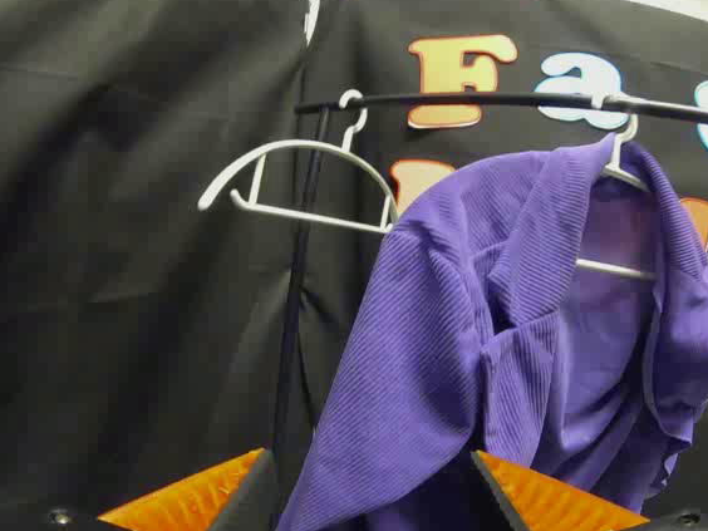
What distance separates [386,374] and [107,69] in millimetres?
580

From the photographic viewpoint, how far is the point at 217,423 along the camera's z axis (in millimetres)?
830

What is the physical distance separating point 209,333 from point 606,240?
74.3cm

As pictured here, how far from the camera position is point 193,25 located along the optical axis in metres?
0.577

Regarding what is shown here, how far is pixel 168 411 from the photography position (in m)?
0.703

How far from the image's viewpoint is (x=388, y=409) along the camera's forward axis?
0.774 feet

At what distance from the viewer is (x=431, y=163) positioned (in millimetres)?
846

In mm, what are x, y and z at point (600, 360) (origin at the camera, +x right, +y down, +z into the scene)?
(236, 105, 324)

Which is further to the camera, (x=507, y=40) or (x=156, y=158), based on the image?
(x=507, y=40)

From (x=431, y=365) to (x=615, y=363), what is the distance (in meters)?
0.230

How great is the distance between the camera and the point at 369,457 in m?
0.227

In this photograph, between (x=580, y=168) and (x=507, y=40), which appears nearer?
(x=580, y=168)

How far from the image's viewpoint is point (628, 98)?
0.274 m

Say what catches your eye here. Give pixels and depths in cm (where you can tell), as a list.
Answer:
- empty white hanger (299, 175)
- black rail (706, 117)
- purple ribbed garment (492, 362): 22.2 cm

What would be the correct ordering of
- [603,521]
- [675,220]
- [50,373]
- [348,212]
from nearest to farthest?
[603,521], [675,220], [50,373], [348,212]

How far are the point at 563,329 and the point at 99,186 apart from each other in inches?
24.54

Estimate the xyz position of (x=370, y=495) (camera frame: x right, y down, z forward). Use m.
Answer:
(0.009, 0.171, 0.223)

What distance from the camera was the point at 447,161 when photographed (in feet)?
2.732
